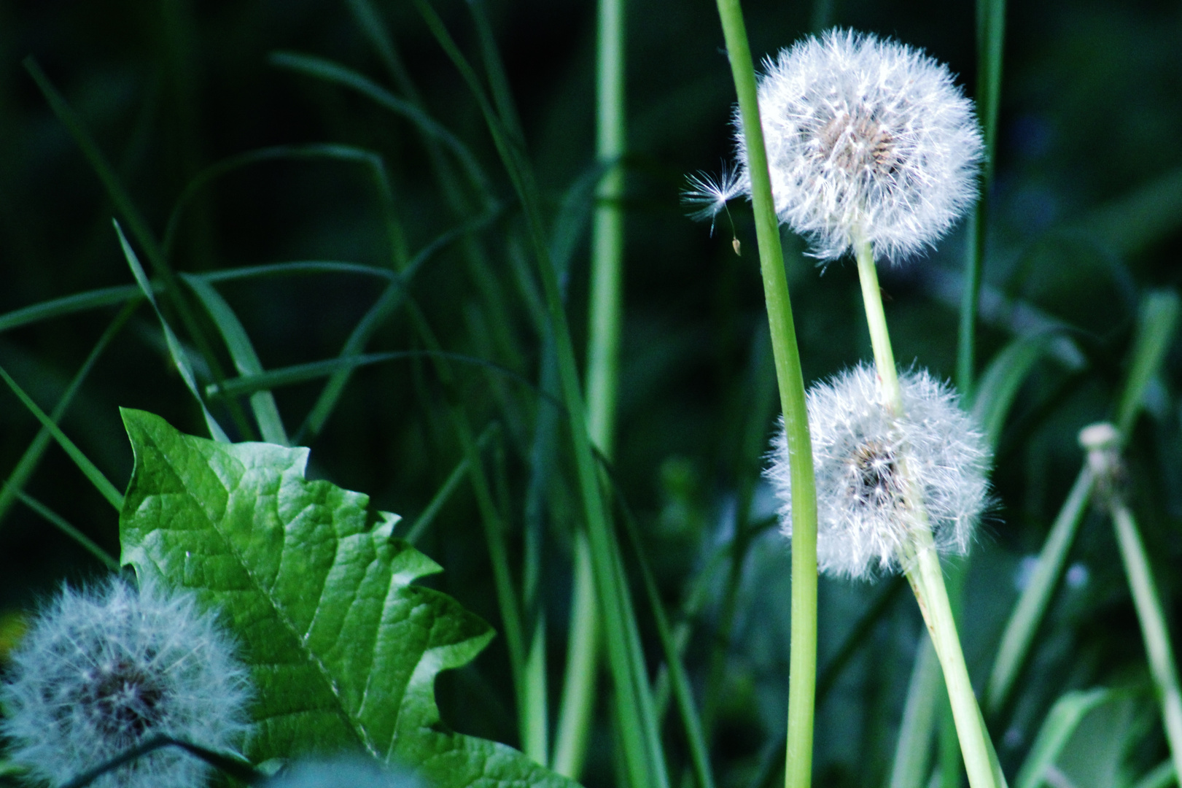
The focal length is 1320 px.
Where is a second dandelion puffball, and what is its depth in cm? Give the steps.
Pixel: (885, 472)
Edge pixels: (789, 534), (963, 413)
Size in the image = sqrt((963 - 789)**2 + (534 - 413)**2) = 212 px
Actual size ~ 4.1 cm
Distance from the camera = focal length * actual size / size in the image = 1320 * 4.1 / 212 = 25.5 cm
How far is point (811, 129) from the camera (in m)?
0.260
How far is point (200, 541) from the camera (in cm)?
27.0
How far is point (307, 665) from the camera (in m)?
0.273
